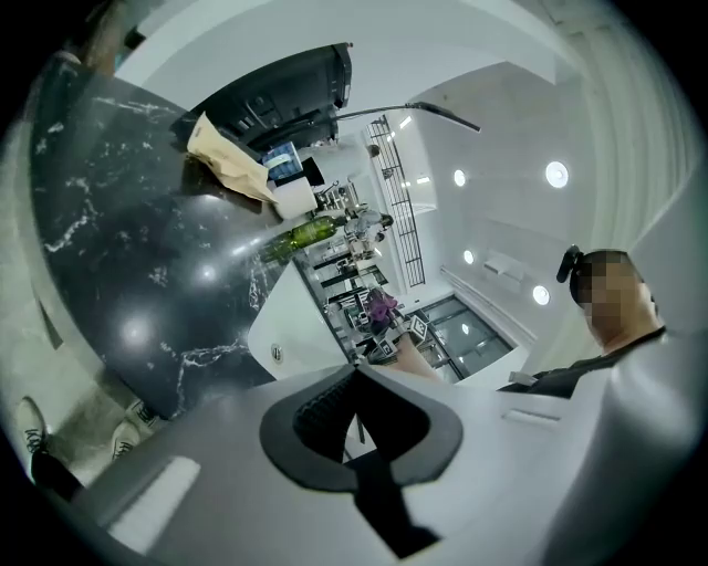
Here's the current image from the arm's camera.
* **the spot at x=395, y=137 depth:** 4.40 metres
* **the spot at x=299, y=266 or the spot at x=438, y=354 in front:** The spot at x=299, y=266
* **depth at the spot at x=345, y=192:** 5.39 metres
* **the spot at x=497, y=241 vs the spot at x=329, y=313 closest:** The spot at x=329, y=313
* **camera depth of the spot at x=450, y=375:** 4.01 metres
